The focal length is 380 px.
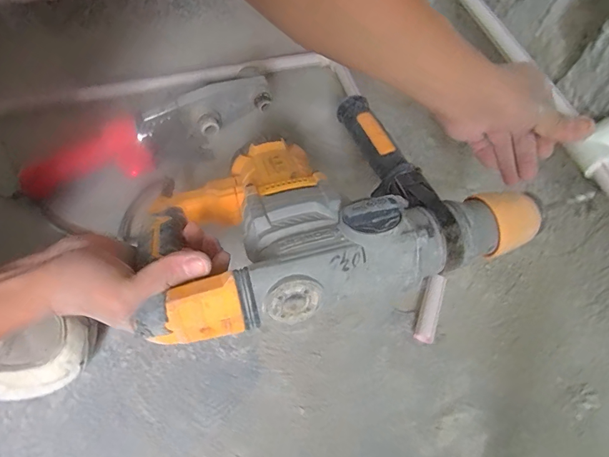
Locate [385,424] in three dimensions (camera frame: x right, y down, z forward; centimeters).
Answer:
(8.1, 19.6, 38.3)

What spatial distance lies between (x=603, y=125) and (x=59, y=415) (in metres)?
0.593

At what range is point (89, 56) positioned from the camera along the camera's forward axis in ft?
2.130

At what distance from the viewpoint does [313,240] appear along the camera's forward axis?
304mm

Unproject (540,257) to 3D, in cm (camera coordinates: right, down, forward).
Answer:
(27.9, 3.4, 45.1)

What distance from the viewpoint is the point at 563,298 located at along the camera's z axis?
1.389ft

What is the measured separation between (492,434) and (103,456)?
1.241 ft

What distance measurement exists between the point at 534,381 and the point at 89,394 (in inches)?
18.20

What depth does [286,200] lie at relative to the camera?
13.31 inches

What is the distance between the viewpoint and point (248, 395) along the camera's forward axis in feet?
1.305

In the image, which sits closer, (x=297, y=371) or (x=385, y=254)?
(x=385, y=254)

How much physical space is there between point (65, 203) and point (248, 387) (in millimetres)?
334

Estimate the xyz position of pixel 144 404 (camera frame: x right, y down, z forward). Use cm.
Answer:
(-16.3, 18.0, 39.1)

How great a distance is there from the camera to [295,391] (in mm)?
399

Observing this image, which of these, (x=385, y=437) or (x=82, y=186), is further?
(x=82, y=186)

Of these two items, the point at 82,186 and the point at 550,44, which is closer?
the point at 550,44

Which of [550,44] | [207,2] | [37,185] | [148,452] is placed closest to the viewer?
[148,452]

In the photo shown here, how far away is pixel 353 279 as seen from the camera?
0.980ft

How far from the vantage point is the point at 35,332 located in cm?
36.4

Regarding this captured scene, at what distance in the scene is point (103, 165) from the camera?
0.517 m

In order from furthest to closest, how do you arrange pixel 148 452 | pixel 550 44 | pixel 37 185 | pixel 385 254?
pixel 37 185, pixel 550 44, pixel 148 452, pixel 385 254

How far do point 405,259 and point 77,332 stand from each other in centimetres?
32.3

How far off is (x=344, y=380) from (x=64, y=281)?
0.919 feet
